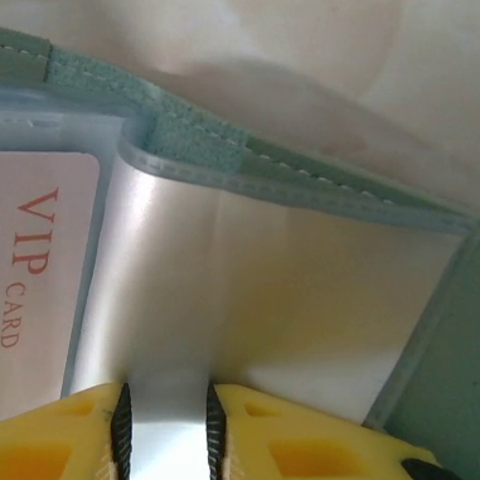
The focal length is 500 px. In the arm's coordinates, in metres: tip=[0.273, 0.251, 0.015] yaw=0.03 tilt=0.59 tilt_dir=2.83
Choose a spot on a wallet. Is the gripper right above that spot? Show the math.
Wallet: pixel (466, 379)
Going straight down, the gripper lands at: (176, 403)
Error right in the picture ≈ 0.046 m
Error up in the picture ≈ 0.019 m
Picture right, in the arm's axes = (cos(yaw), sin(yaw)) = (cos(0.03), sin(0.03)) = (1.000, 0.030)
Picture up, in the arm's axes = (-sin(yaw), cos(yaw)) = (-0.030, 1.000)
Move = error right × picture right + error up × picture up = 0.046 × (1.000, 0.030) + 0.019 × (-0.030, 1.000) = (0.045, 0.020) m
Target = tip + move = (0.273, 0.251) + (0.045, 0.020) = (0.318, 0.271) m
Length of the move = √(0.045² + 0.020²) = 0.049 m
Lined up (within 0.02 m)? 0.049 ≥ 0.02, so no
